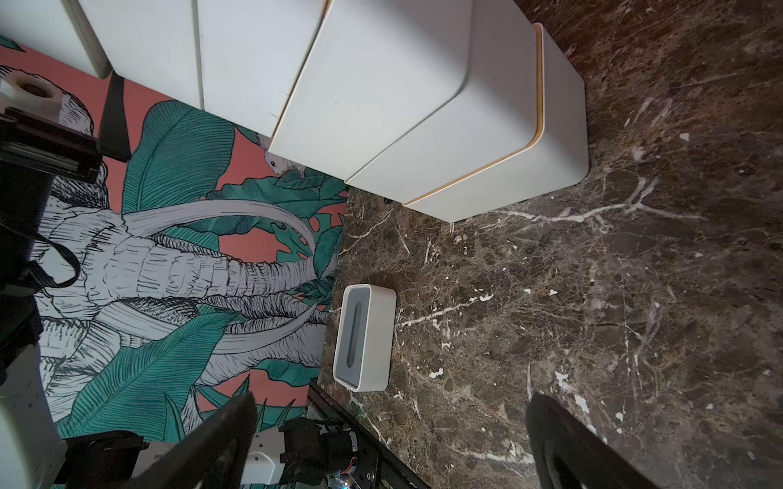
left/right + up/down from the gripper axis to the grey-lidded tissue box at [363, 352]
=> 4.6cm left; 27.9cm down.
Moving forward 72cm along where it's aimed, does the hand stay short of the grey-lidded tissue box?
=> No.
